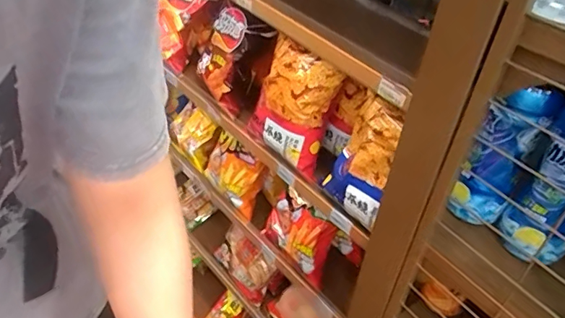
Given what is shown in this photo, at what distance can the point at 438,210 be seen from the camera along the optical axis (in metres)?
0.500

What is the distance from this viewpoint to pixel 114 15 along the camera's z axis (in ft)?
0.980

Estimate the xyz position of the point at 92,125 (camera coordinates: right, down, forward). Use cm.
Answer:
(-13.1, -2.3, 33.1)

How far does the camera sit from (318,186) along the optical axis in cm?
77.2

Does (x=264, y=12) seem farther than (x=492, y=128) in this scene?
Yes

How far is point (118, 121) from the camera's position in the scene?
1.100 ft

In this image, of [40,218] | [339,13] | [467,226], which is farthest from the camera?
[339,13]

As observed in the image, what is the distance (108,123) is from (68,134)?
0.101 feet

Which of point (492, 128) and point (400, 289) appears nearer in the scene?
point (492, 128)

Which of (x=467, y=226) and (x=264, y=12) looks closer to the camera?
(x=467, y=226)

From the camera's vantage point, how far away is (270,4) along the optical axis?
72.4cm

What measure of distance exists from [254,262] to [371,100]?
24.90 inches

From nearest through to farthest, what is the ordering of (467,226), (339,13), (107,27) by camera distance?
(107,27)
(467,226)
(339,13)

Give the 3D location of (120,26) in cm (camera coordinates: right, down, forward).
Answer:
(-10.2, -8.4, 30.5)

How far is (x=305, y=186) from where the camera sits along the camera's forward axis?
78.9 cm

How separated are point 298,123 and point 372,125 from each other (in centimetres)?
13.7

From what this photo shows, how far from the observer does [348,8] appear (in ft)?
3.121

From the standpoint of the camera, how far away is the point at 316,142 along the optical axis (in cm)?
77.3

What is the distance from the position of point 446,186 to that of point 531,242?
119mm

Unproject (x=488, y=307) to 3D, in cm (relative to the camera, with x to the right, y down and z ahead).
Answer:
(21.2, 15.2, 49.6)

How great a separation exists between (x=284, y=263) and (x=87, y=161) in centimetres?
63.8

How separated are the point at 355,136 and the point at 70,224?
1.305 ft

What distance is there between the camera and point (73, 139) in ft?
1.115
